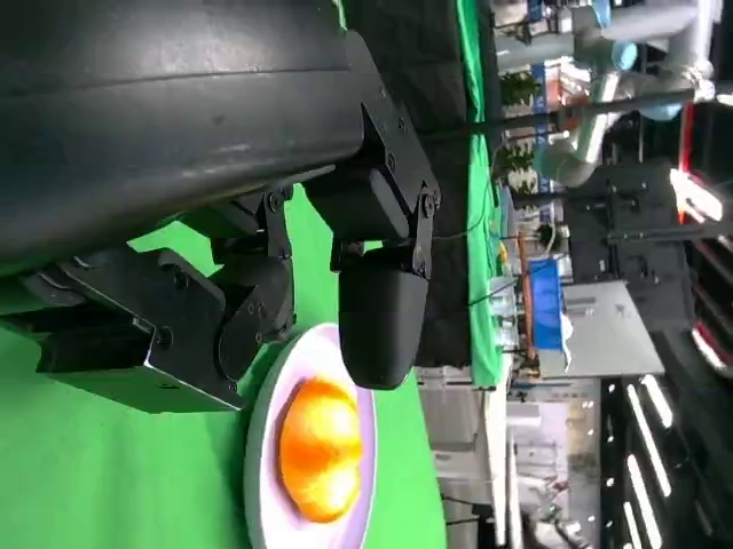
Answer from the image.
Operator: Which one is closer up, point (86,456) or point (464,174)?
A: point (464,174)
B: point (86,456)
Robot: B: point (86,456)
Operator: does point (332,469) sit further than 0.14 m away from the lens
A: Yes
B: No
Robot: A: Yes
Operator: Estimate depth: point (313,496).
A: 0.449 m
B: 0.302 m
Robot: B: 0.302 m
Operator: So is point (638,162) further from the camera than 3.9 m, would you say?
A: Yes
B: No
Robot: B: No
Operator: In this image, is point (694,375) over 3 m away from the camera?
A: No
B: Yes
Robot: B: Yes
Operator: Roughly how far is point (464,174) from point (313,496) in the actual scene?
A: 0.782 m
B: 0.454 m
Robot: A: 0.782 m
